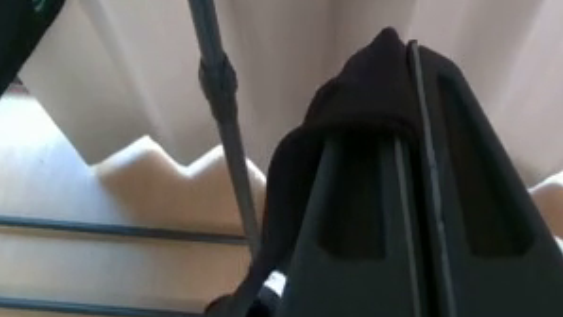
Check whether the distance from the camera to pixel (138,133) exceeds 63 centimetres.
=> Yes.
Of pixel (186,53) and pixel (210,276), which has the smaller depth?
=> pixel (186,53)
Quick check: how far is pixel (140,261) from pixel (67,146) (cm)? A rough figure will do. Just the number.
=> 32
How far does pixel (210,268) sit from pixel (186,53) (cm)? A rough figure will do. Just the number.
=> 50
